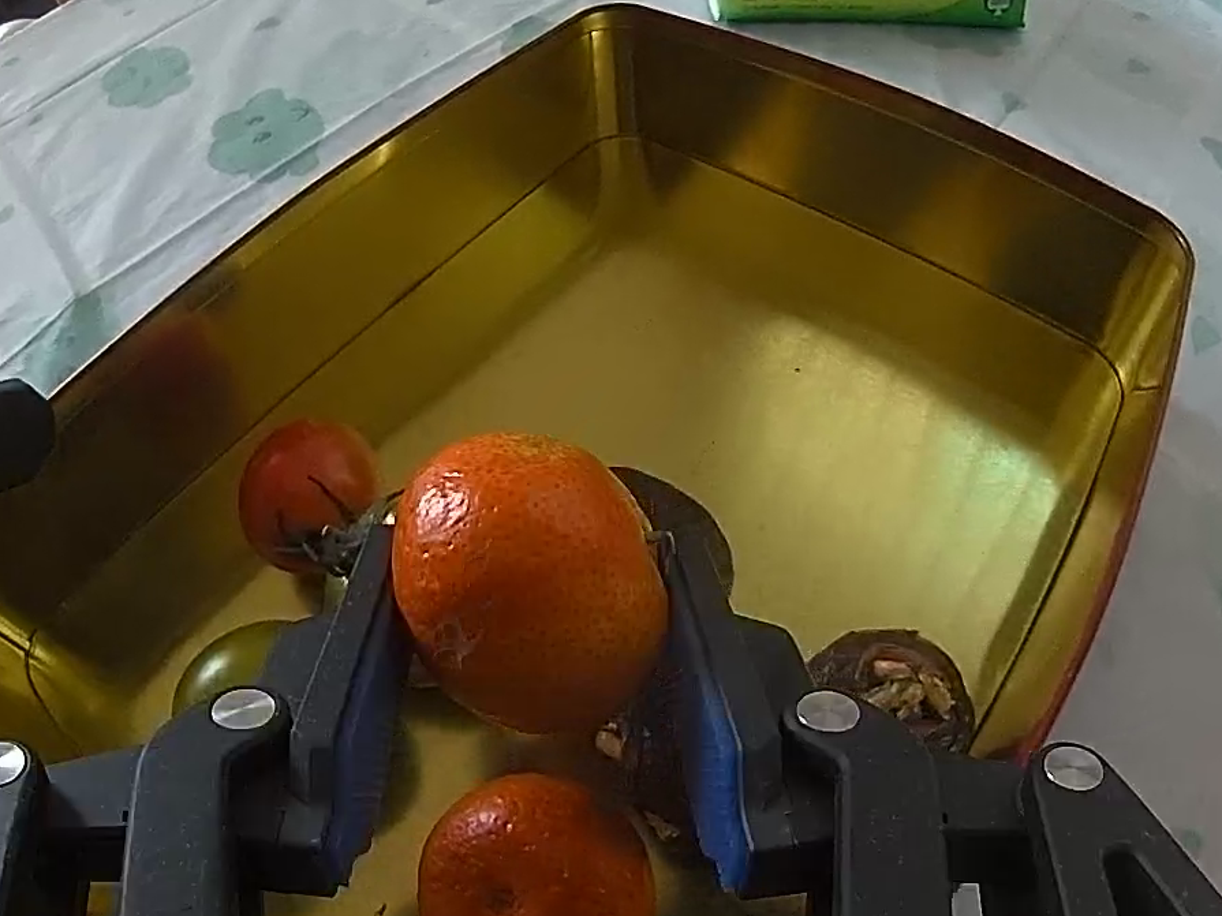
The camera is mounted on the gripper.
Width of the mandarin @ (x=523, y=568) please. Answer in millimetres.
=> 32 mm.
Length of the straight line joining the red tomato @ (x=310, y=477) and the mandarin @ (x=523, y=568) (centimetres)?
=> 8.3 cm.
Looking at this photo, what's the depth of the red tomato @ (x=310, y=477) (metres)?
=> 0.162 m.
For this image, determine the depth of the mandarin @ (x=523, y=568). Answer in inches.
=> 3.6 in.
